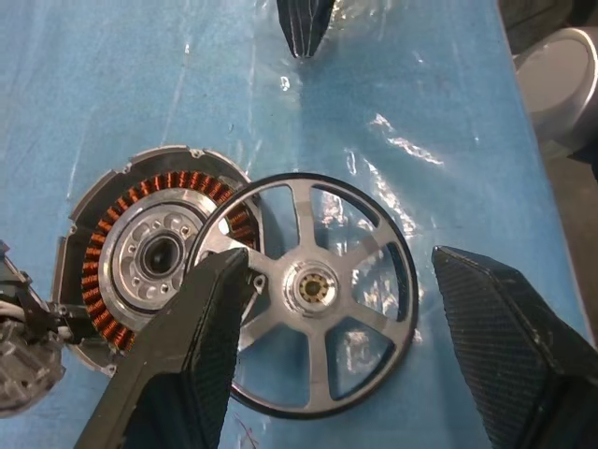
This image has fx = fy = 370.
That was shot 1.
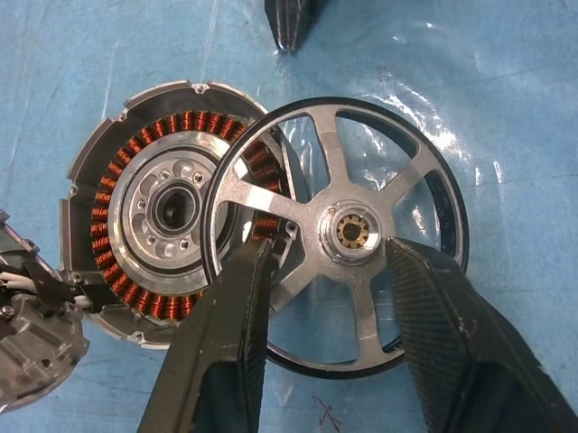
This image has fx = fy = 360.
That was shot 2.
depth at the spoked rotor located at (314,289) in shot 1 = 129 mm
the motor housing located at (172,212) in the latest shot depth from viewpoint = 134 mm
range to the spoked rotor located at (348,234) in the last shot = 102 mm
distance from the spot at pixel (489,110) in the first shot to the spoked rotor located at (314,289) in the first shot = 118 mm
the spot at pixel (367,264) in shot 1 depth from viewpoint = 154 mm
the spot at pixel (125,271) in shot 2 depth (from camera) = 132 mm
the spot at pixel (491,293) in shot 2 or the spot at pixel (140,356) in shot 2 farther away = the spot at pixel (140,356) in shot 2
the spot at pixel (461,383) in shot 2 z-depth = 62 mm
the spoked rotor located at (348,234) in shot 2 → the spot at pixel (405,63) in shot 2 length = 81 mm
